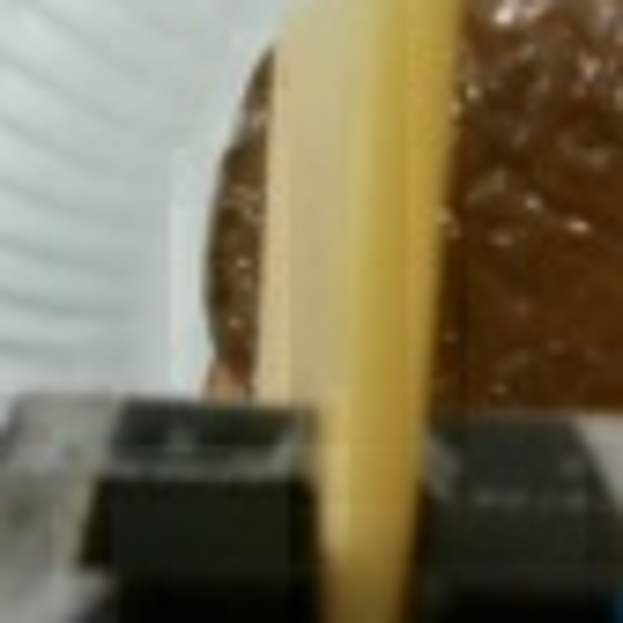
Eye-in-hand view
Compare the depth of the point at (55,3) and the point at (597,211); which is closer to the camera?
the point at (597,211)
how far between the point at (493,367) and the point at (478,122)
25 millimetres
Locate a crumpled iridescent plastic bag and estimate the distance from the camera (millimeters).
I can't tell, because I don't see any crumpled iridescent plastic bag.
